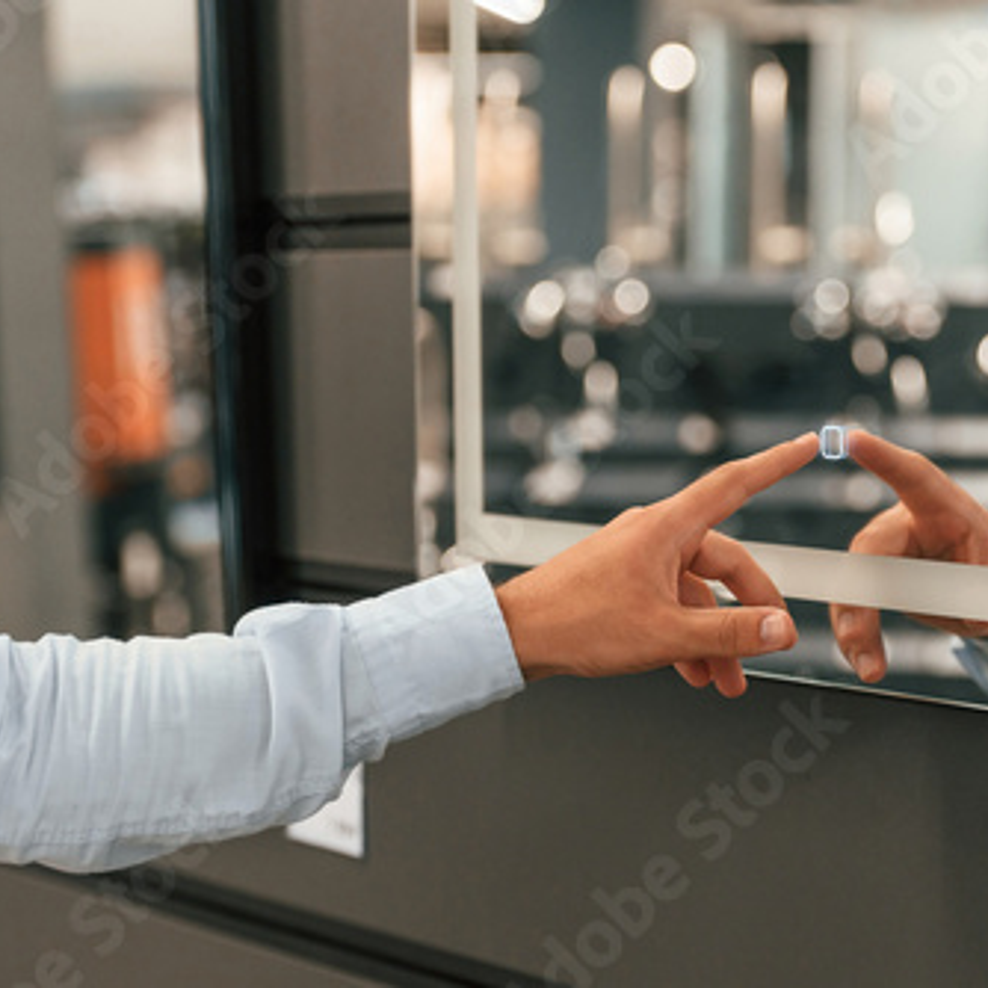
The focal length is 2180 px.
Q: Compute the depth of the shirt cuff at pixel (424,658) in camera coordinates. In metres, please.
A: 1.06m
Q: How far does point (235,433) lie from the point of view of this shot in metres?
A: 1.42m
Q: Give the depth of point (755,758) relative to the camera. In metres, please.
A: 1.22m
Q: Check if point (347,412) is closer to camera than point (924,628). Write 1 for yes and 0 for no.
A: 0
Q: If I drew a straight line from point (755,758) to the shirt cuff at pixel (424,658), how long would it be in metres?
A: 0.25m
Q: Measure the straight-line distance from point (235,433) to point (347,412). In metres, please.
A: 0.08m
